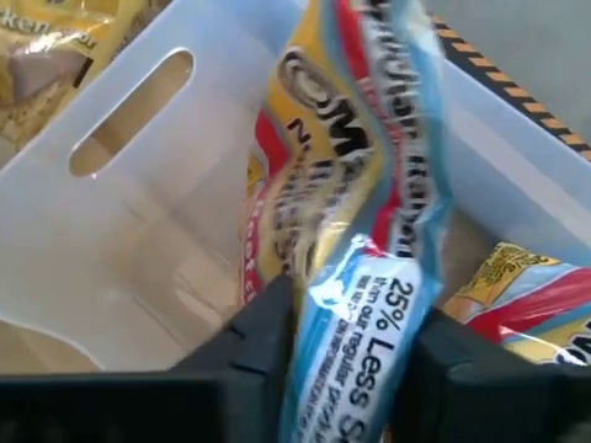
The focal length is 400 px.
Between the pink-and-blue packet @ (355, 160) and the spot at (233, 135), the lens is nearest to the pink-and-blue packet @ (355, 160).
